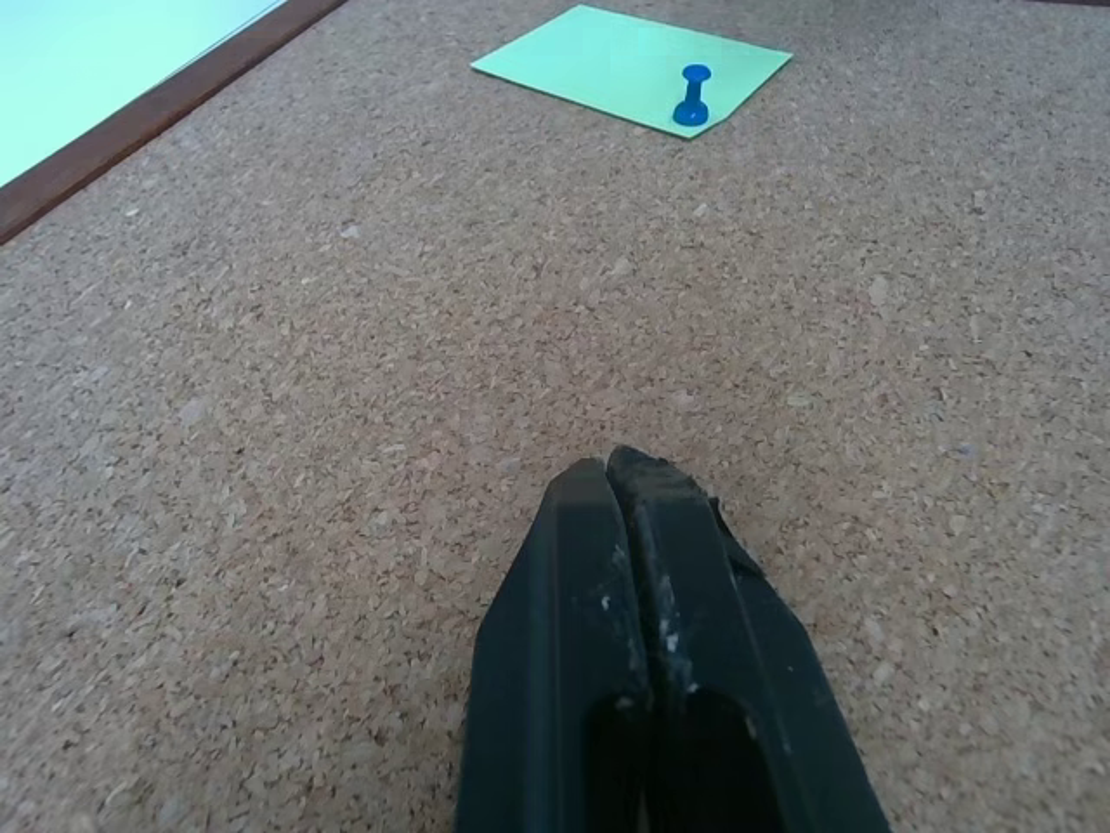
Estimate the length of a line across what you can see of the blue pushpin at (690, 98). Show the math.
Actual span ~ 1.4 cm
Opposite edges: (689, 126), (692, 65)
Span in pixels = sqrt((692 - 689)**2 + (126 - 65)**2) = 61 px
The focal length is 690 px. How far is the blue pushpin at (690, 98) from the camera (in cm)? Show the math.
Depth = focal length * actual span / span in pixels = 690 * 1.4 / 61 = 15.8 cm
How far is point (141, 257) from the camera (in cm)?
15.2
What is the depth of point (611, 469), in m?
0.09
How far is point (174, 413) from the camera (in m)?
0.12
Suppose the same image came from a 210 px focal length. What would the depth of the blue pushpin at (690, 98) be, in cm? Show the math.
Depth = focal length * actual span / span in pixels = 210 * 1.4 / 61 = 4.8 cm
